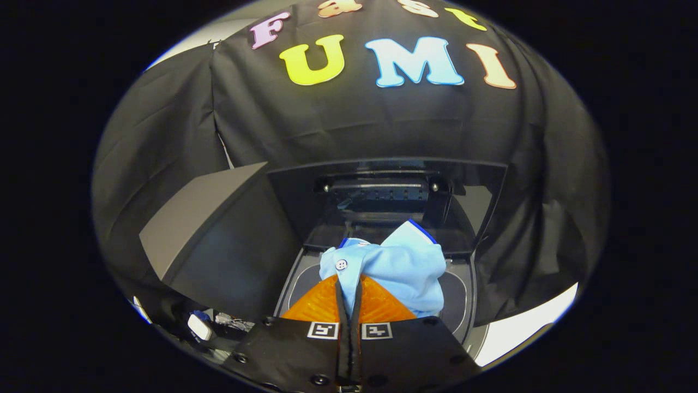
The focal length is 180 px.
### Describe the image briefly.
A fisheye view of a gripper with orange fingers at a light blue buttoned garment in front of a dark open box-like unit, with colourful letters on black fabric behind.

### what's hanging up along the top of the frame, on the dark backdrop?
colourful cutout letters

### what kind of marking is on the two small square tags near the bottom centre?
black-and-white fiducial-style pattern

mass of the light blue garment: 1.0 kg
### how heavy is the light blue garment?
The light blue garment has a mass of 1.0 kg.

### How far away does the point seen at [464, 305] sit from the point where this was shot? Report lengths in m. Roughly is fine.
0.20 m.

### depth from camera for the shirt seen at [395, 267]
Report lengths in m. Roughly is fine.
0.13 m.

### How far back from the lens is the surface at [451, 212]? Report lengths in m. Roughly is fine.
0.25 m.

